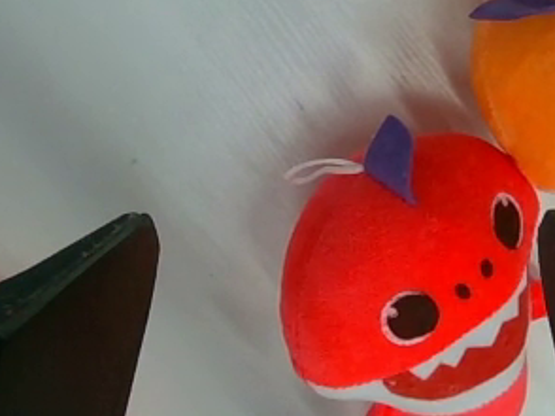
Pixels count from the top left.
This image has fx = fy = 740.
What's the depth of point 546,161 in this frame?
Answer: 29.8 centimetres
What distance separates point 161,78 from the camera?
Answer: 35.5 centimetres
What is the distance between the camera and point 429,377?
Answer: 30.9 centimetres
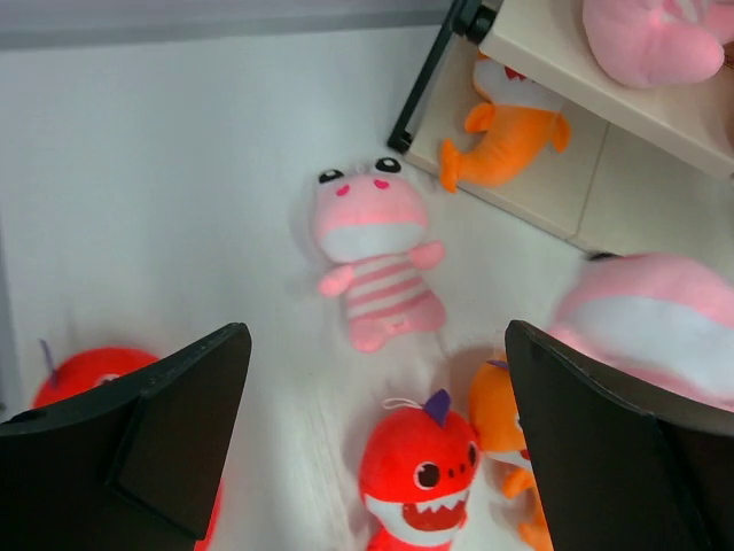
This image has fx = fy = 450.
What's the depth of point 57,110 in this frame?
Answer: 46.8 centimetres
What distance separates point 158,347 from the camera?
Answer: 45.0 centimetres
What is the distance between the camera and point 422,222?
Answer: 45.9 centimetres
